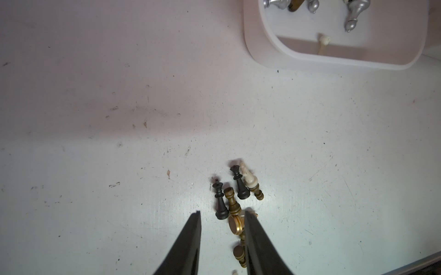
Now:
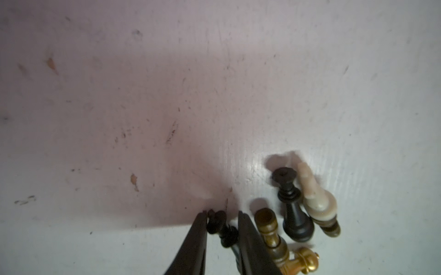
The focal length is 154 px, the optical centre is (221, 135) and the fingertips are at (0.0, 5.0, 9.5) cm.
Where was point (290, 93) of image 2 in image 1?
[234, 134]
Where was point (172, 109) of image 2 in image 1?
[188, 141]
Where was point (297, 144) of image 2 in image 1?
[240, 155]
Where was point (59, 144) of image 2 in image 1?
[139, 156]
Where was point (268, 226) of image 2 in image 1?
[228, 192]
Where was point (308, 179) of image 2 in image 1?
[243, 167]
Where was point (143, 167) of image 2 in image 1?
[173, 166]
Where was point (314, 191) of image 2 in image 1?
[246, 172]
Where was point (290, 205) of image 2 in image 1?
[238, 180]
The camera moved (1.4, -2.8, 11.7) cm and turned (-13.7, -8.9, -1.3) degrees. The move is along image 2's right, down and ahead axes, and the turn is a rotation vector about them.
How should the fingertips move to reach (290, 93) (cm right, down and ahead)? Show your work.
In image 1: (234, 134)
Lens distortion: small
Corrected for the turn = (234, 134) rotated by (13.7, 8.9, 1.3) degrees = (260, 96)
Parallax in x = 260 − 290 = -30 px
Pixels from centre = 260 − 221 = 39 px
Depth = (focal length × move right − pixels from centre × move ahead) / parallax = (154 × 1.4 − 39 × 11.7) / (-30) = (215.6 − 456.3) / (-30) = -240.7 / (-30) = 8.0 cm
Right of the camera ≈ 3.6 cm
Down from the camera ≈ -2.0 cm
Offset = (right, down, depth) − fingertips = (3.6, -2.0, 8.0) − (0.0, 5.0, 9.5) = (3.6, -7.0, -1.5) cm
Between the fingers? no
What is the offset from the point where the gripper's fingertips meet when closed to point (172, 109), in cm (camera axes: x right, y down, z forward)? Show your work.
In image 1: (188, 141)
Lens distortion: small
Corrected for the turn = (188, 141) rotated by (13.7, 8.9, 1.3) degrees = (212, 103)
Parallax in x = 212 − 172 = 40 px
Pixels from centre = 212 − 221 = -9 px
Depth = (focal length × move right − pixels from centre × move ahead) / parallax = (154 × 1.4 − (-9) × 11.7) / 40 = (215.6 − (-105.3)) / 40 = 320.9 / 40 = 8.0 cm
Right of the camera ≈ -2.6 cm
Down from the camera ≈ -1.2 cm
Offset = (right, down, depth) − fingertips = (-2.6, -1.2, 8.0) − (0.0, 5.0, 9.5) = (-2.6, -6.2, -1.5) cm
Between the fingers? no
